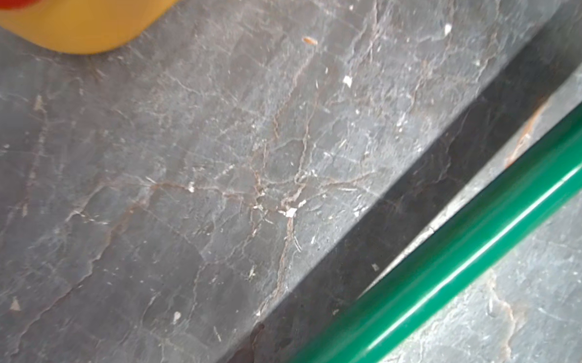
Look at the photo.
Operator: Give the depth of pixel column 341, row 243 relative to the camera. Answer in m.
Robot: 0.157 m.
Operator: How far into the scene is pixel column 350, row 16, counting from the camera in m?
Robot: 0.163 m.
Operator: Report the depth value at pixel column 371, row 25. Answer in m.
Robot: 0.164 m.
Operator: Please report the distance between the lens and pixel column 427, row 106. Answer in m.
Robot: 0.163 m.
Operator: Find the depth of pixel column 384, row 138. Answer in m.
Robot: 0.161 m.
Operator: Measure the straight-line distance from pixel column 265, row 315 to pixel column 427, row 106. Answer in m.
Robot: 0.122 m.
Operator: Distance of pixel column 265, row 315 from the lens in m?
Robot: 0.152 m.
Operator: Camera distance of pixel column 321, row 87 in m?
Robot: 0.160 m.
